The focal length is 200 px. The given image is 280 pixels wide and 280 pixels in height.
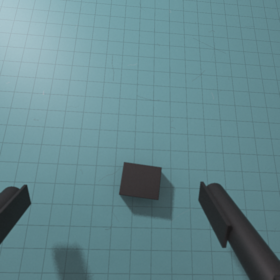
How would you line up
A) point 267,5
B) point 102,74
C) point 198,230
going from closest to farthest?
point 198,230 → point 102,74 → point 267,5

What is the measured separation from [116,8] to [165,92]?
0.306 feet

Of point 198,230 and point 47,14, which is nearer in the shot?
point 198,230

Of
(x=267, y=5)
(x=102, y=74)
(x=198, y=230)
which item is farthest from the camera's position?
(x=267, y=5)

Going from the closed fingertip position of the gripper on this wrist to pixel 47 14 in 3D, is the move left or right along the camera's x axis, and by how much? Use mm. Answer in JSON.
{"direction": "left", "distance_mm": 67}

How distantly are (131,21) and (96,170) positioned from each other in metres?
0.136

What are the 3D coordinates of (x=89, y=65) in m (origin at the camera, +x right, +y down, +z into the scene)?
(-0.042, -0.061, 0.161)

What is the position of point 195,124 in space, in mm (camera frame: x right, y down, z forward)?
(44, -12, 154)

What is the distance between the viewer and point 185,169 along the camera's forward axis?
0.144 m

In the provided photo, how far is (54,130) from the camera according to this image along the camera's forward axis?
14.4 centimetres

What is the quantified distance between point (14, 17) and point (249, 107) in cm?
21.3

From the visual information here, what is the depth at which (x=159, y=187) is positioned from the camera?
0.420 ft

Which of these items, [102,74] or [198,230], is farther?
[102,74]

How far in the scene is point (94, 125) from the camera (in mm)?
148

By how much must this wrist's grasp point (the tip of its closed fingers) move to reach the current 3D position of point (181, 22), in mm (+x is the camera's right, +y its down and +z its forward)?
(52, -138, 70)

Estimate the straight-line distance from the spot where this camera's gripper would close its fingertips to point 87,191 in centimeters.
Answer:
3.4

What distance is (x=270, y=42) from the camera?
0.593 feet

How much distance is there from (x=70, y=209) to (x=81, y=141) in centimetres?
4.7

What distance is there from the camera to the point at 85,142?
14.4cm

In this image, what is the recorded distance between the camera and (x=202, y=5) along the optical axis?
187 mm

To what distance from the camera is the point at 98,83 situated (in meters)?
0.157

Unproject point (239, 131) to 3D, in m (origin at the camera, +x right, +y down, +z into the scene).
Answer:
(0.078, -0.007, 0.155)

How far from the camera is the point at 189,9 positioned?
184 millimetres

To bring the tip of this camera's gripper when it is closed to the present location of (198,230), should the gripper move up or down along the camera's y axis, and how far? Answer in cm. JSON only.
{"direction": "down", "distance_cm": 3.2}

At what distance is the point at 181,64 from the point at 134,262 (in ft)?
0.506

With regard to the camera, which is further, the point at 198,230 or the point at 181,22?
the point at 181,22
